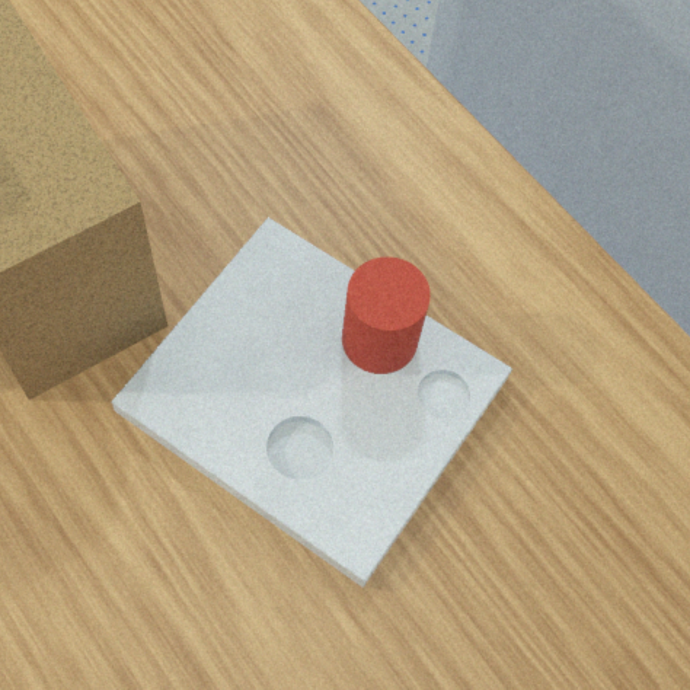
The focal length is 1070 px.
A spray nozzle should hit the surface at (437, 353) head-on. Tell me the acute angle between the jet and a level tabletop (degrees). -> 90 deg
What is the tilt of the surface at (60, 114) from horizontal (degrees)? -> 0 deg
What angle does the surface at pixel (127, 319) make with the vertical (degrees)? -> 0 deg
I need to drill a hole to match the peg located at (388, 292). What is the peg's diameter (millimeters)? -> 35 millimetres
